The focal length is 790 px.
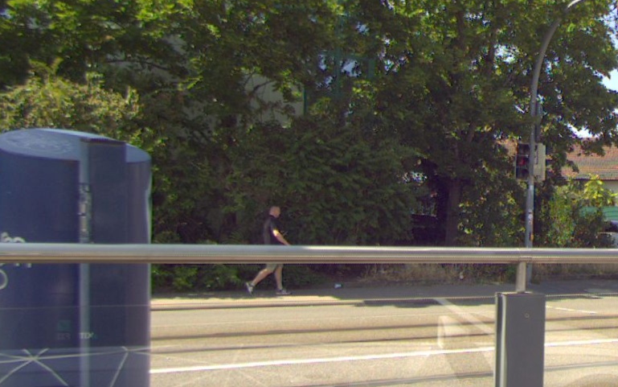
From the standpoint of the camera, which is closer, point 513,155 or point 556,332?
point 556,332

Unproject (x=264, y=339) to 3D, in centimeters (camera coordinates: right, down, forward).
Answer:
(-41, 139, 806)

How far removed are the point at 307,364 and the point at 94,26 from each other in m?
10.9

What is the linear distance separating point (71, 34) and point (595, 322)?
13.1m

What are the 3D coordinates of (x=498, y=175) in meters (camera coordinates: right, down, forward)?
(4.60, -0.44, 18.88)

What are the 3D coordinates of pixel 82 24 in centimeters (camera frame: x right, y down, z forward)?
(-399, -294, 1594)

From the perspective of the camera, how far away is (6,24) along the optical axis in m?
17.1

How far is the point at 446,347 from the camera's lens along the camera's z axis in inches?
289

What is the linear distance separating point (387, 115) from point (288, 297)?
4703mm

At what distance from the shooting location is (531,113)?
17.7 m

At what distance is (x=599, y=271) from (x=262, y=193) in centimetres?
860

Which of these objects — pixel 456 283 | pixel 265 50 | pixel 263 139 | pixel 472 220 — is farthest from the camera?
pixel 472 220

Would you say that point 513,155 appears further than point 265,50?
Yes

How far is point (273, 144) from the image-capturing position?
55.0 ft

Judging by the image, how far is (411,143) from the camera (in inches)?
751

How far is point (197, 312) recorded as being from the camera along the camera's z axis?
38.4ft

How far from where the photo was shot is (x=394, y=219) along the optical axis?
17.7 metres

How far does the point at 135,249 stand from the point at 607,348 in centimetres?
663

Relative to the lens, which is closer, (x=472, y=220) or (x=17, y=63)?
(x=17, y=63)

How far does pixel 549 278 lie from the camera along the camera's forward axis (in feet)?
57.9

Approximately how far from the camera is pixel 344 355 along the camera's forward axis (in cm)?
710

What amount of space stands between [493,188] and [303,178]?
5.85 metres

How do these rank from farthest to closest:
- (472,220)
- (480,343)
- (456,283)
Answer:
(472,220)
(456,283)
(480,343)
